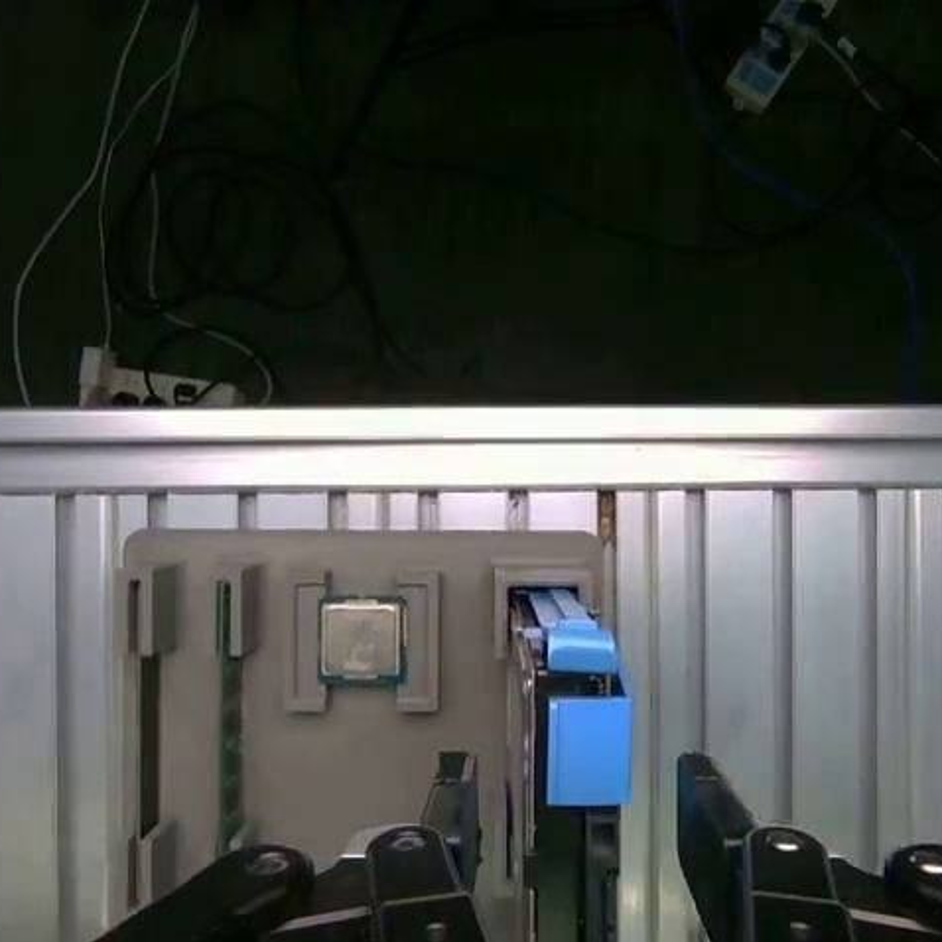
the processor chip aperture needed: 35 mm
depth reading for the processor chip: 324 mm
